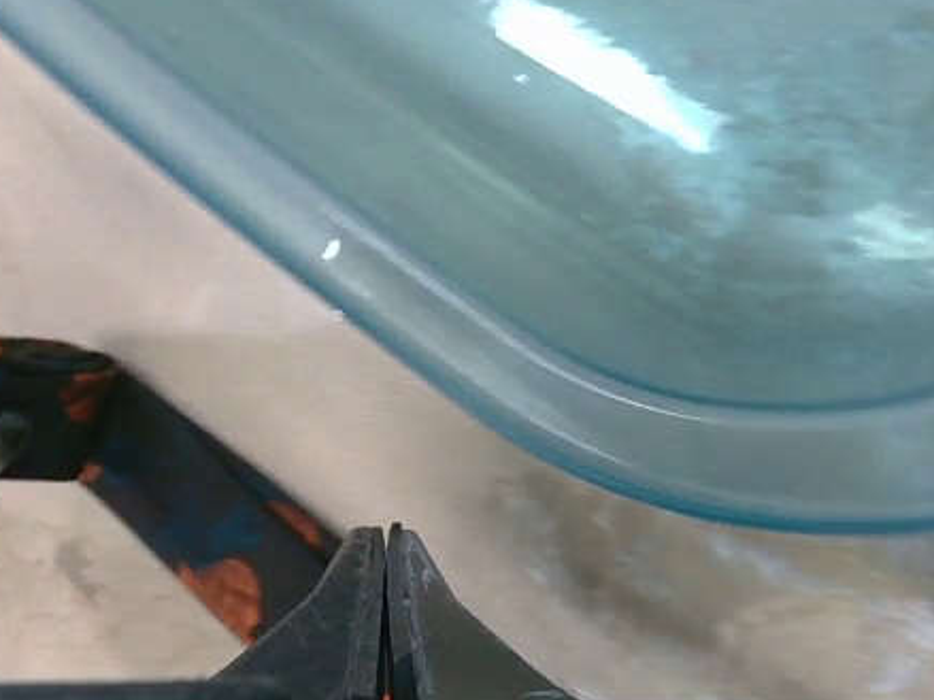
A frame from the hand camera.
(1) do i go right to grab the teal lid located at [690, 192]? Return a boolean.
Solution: true
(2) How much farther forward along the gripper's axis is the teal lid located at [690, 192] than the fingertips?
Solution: 7.2 centimeters more.
